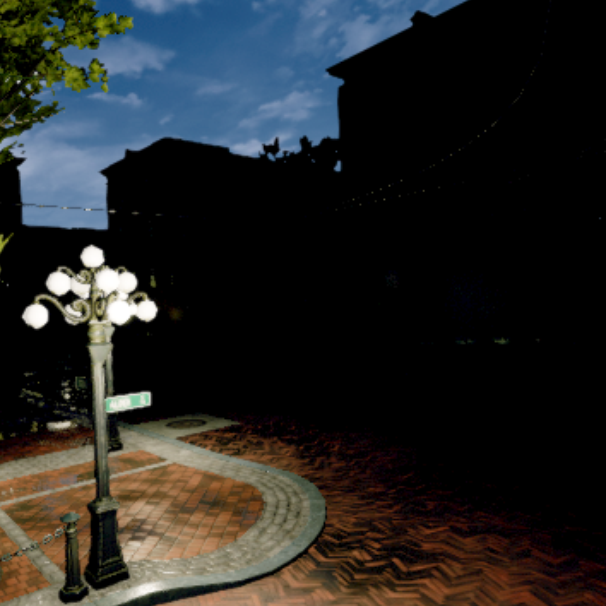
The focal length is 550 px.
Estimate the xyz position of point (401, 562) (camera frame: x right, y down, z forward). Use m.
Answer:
(1.14, 3.08, 6.62)

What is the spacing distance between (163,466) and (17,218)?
37.9 meters

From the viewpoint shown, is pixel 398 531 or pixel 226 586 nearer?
pixel 226 586

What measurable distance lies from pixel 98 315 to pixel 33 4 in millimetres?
3221

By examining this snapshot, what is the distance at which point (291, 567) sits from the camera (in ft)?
21.4

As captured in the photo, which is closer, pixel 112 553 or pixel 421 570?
pixel 112 553

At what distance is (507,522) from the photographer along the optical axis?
7.72 m

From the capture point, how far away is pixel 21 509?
26.9 ft

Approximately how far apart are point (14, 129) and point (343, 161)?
2351cm

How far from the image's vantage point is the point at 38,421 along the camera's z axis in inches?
577

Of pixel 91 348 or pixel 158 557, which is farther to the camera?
pixel 158 557

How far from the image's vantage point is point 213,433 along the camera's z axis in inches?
519

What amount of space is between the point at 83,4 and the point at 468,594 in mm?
7562

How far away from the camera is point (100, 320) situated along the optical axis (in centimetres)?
584

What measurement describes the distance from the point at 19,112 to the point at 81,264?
40.9m

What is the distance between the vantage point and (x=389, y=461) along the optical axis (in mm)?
10634

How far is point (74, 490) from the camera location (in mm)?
8992

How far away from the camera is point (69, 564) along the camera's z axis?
18.2ft

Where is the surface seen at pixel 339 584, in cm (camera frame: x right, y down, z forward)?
(38, 311, 611)

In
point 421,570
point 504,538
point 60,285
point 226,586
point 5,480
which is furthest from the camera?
point 5,480

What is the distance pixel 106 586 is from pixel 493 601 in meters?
4.06

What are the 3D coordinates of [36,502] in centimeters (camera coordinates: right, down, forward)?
(-425, 317, 845)

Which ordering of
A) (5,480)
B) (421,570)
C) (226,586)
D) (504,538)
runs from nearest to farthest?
(226,586), (421,570), (504,538), (5,480)
